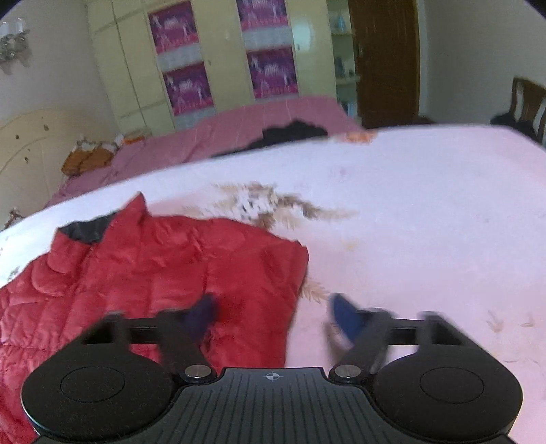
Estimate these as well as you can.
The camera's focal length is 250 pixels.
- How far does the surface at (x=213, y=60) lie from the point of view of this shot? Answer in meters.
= 1.7
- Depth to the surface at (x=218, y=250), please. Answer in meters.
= 0.2
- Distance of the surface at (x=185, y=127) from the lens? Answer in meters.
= 2.0
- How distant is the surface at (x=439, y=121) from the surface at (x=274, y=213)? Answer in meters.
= 2.9
